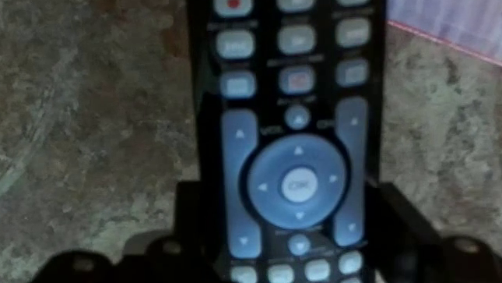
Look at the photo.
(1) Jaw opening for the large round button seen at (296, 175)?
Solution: I'd put it at 2.6 cm.
